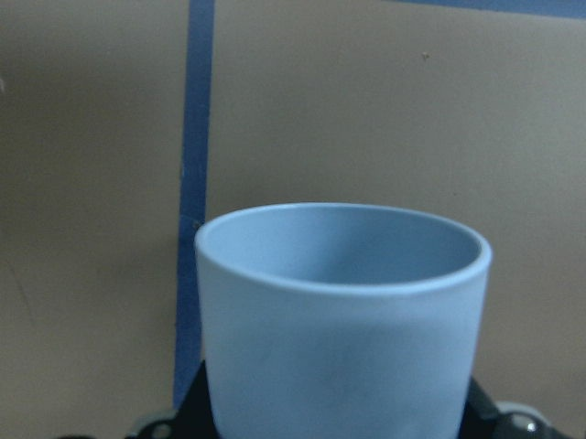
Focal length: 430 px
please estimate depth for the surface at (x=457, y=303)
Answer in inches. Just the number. 6.0
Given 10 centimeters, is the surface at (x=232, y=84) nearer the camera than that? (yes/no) no
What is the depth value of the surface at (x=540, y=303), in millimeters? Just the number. 180
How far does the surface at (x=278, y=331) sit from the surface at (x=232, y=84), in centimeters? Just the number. 10.8
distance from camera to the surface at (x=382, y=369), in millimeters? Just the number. 103
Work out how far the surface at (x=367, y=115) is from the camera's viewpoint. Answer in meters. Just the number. 0.175
